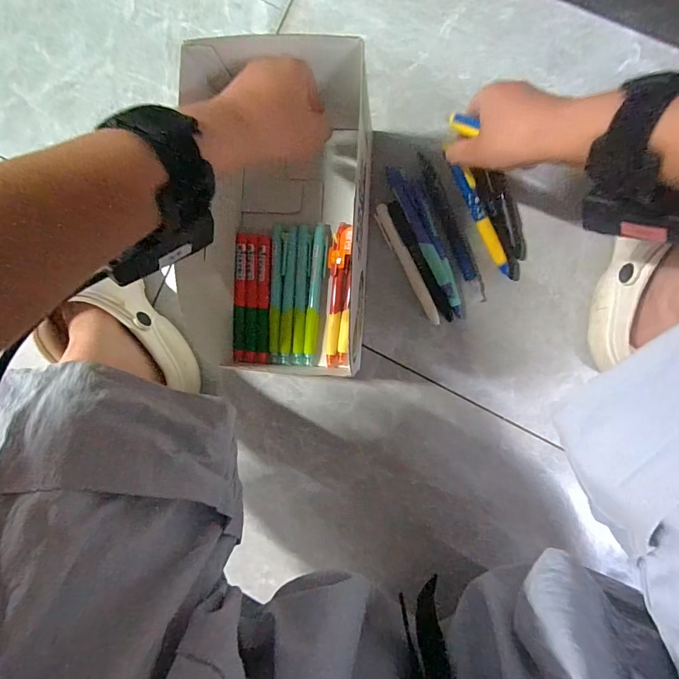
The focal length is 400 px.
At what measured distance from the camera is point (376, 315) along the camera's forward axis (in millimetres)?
408

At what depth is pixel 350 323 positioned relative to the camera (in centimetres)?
40.8

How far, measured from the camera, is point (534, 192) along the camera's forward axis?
38.6 cm

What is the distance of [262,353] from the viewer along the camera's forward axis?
41.3 cm

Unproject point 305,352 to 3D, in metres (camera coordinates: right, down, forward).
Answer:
(-0.034, 0.014, 0.409)

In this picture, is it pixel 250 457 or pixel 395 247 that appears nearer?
pixel 395 247

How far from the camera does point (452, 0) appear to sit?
1.267 feet

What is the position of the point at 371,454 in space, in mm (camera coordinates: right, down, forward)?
(33, 119, 416)

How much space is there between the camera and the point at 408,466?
16.29 inches

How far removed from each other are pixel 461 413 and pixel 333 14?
0.420m

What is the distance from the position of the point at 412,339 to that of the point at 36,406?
0.306 m

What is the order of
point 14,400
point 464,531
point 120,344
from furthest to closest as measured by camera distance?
point 464,531 → point 120,344 → point 14,400

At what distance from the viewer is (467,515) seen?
40.6cm

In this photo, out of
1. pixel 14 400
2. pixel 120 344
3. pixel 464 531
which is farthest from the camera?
pixel 464 531

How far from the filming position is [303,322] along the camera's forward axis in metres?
0.408

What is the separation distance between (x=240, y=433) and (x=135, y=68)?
409 millimetres

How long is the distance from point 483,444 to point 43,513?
356 millimetres

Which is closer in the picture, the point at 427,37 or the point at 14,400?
the point at 14,400

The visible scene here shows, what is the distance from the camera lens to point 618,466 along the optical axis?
17.0cm

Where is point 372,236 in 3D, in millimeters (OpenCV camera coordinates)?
(33, -102, 398)

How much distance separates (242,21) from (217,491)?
1.492ft

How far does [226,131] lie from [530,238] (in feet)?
0.989
